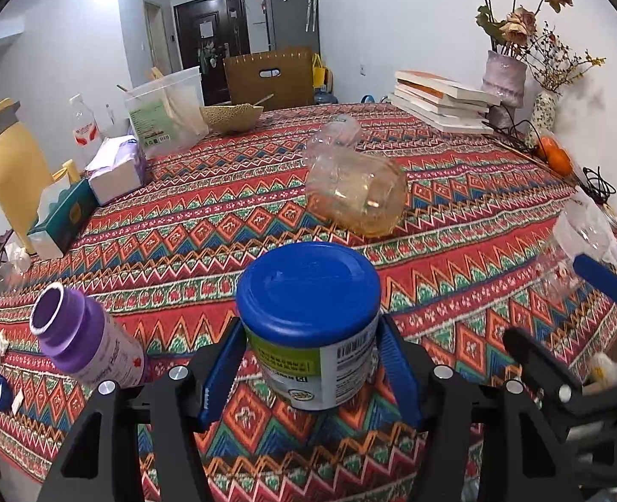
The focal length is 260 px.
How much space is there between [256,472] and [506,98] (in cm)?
87.0

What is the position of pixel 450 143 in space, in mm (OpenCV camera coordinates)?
(295, -225, 457)

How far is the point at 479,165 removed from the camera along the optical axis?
38.9 cm

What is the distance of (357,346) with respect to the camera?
0.098m

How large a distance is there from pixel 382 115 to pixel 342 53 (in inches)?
75.18

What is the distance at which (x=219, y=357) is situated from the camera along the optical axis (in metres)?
0.085

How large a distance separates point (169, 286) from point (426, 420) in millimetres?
251

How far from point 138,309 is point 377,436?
0.786 feet

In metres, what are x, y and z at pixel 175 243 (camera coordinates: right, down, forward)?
(-0.158, -0.009, 0.283)

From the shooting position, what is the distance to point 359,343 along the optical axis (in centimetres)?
9.8

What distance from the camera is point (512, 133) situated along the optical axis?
0.500m

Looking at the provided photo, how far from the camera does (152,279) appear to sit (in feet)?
0.807

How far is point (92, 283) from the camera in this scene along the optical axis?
24.6 centimetres

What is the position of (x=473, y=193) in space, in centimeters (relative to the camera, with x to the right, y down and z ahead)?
(24.1, -8.5, 32.3)

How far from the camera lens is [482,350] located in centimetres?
17.0

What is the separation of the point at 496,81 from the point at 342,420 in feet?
2.678

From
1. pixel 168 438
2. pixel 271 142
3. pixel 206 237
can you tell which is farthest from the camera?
pixel 271 142

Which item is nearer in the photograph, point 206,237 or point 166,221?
point 206,237

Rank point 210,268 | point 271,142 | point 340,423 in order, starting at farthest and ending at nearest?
1. point 271,142
2. point 210,268
3. point 340,423

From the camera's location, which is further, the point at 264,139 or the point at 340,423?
the point at 264,139

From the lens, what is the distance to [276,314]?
0.312 feet

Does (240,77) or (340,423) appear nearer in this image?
(340,423)

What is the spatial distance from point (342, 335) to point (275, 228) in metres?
0.212
